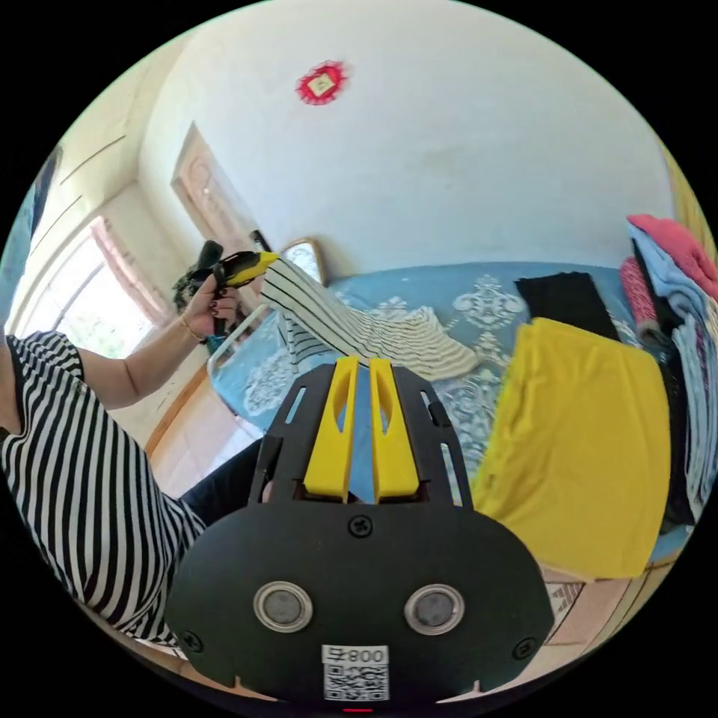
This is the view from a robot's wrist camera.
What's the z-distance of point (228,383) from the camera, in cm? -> The camera is 112.1 cm from point (228,383).
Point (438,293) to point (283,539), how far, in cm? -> Around 99.4 cm, point to point.
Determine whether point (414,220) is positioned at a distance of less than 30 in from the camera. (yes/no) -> no
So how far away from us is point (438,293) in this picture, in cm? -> Its depth is about 88.1 cm.
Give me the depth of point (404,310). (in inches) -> I'd estimate 35.2 in.
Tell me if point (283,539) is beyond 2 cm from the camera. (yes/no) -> yes
